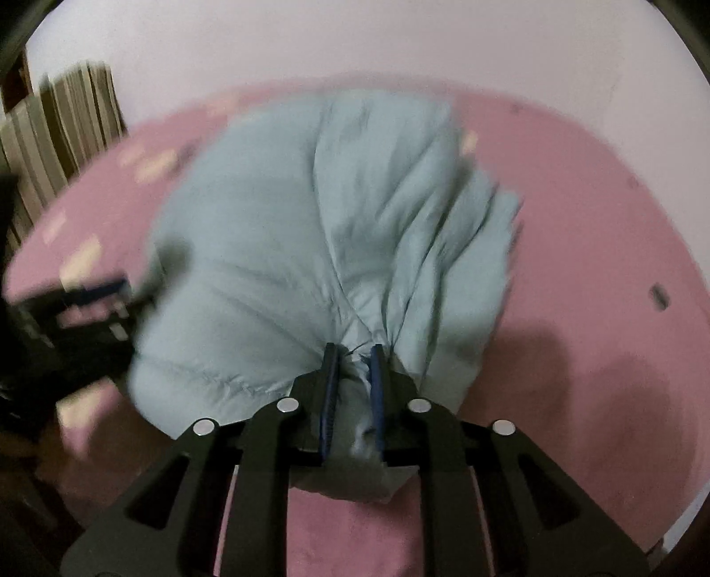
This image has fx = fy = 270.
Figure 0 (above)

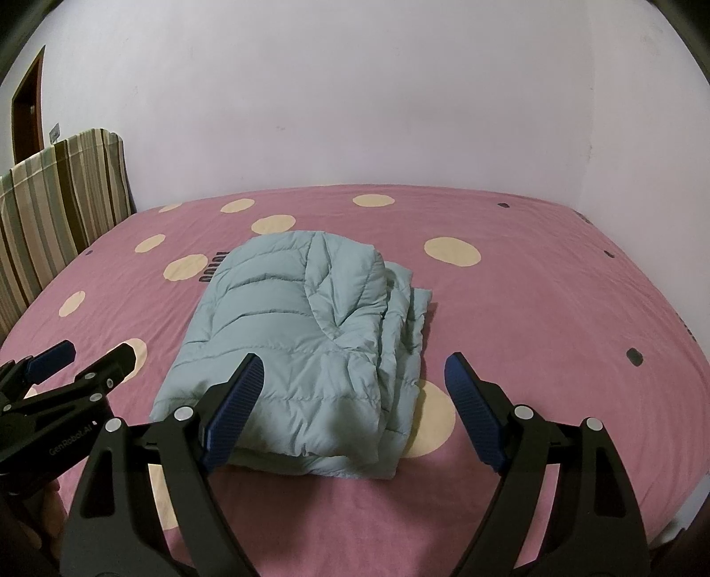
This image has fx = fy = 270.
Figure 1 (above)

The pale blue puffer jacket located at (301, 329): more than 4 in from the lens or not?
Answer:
yes
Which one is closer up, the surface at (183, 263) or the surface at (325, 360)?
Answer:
surface at (325, 360)
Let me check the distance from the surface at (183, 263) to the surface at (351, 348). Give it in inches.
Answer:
18.1
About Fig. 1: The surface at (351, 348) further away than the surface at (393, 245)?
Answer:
no
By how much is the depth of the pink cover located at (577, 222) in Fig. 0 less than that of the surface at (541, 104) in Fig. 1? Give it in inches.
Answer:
13.8
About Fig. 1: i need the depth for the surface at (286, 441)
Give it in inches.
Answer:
6.0
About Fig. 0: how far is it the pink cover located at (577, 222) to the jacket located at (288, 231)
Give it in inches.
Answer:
12.4
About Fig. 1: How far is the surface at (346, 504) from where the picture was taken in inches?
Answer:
6.7
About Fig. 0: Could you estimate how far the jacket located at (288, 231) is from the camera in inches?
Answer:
5.5
